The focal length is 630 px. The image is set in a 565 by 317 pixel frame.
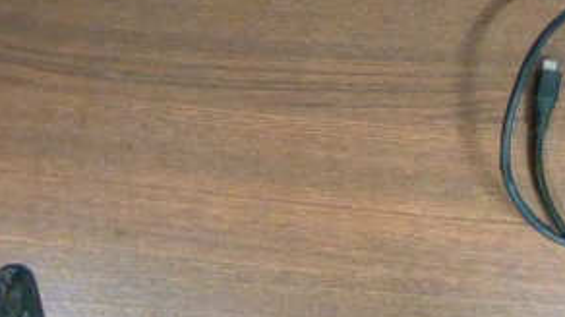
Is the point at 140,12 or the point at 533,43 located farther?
the point at 140,12

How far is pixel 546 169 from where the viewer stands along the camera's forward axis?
1.251 feet

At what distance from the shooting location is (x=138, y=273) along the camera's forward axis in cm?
41.4

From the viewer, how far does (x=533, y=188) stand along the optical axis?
382 millimetres

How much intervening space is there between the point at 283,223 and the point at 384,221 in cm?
6.3

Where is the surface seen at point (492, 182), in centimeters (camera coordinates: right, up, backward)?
(13.2, -1.5, -38.6)

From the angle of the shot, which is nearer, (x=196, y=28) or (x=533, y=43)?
(x=533, y=43)

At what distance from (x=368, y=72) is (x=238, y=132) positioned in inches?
3.62

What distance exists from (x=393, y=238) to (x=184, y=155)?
0.468 feet

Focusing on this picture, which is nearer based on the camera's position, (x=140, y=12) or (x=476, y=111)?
(x=476, y=111)

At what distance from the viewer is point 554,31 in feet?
1.248

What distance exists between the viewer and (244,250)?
15.97 inches

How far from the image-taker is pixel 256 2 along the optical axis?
16.35 inches

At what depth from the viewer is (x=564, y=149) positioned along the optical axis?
1.249 feet

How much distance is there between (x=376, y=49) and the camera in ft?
1.318

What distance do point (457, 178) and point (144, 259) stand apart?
203 mm

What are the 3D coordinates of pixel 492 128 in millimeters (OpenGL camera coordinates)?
(134, 19, -388)

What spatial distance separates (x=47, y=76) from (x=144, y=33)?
70 millimetres

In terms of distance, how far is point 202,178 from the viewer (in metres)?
0.412

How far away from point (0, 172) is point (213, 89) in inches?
5.80

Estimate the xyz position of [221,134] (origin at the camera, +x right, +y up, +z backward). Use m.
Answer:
(-0.038, 0.016, -0.412)
